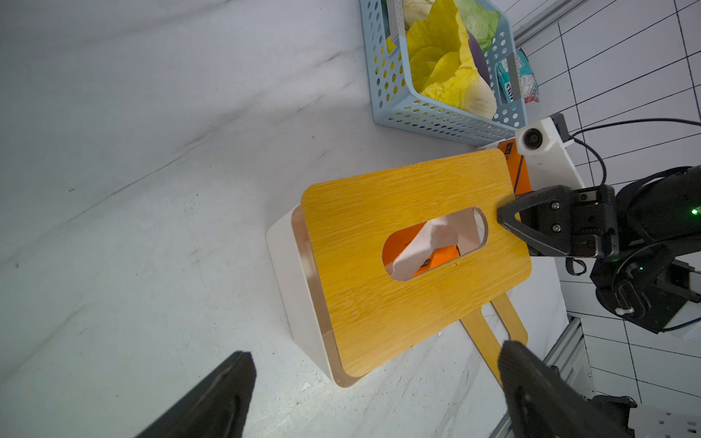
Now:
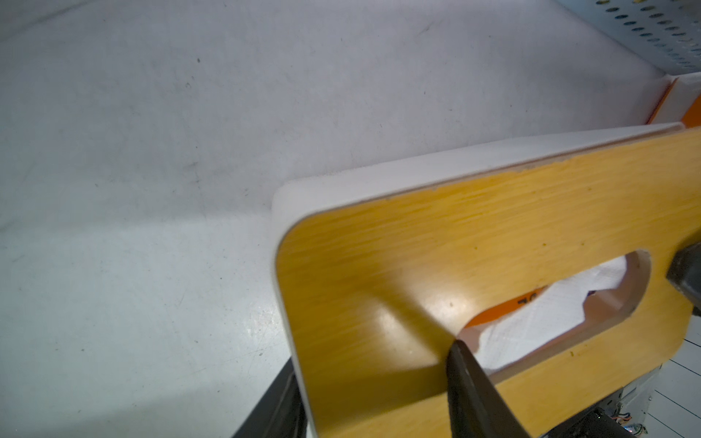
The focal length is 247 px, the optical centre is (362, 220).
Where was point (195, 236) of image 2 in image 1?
[197, 294]
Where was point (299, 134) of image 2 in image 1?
[256, 220]
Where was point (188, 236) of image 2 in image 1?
[192, 295]
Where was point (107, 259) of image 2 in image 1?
[141, 320]
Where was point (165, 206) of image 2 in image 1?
[178, 278]
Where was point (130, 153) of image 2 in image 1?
[158, 250]
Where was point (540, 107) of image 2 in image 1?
hidden
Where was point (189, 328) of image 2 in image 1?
[194, 363]
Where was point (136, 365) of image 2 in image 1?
[156, 401]
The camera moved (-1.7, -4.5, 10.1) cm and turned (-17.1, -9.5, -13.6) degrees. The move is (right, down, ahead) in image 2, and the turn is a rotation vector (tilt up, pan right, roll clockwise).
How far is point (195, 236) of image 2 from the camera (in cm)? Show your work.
Same point in image 1: (197, 294)
Lens distortion: small
Without the rotation = (197, 294) rotated by (17.1, 9.5, 13.6) degrees = (250, 184)
Parallax in x = 250 - 195 = 55 px
Pixels from centre = 250 - 362 = -112 px
Depth = (focal length · move right - pixels from centre · move ahead) / parallax = (247 · (-1.7) - (-112) · 10.1) / 55 = (-419.9 - (-1131.2)) / 55 = 711.3 / 55 = 12.9 cm
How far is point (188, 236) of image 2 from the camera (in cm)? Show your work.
Same point in image 1: (192, 295)
Lens distortion: small
Without the rotation = (192, 295) rotated by (17.1, 9.5, 13.6) degrees = (246, 184)
Parallax in x = 246 - 188 = 58 px
Pixels from centre = 246 - 362 = -116 px
Depth = (focal length · move right - pixels from centre · move ahead) / parallax = (247 · (-1.7) - (-116) · 10.1) / 58 = (-419.9 - (-1171.6)) / 58 = 751.7 / 58 = 13.0 cm
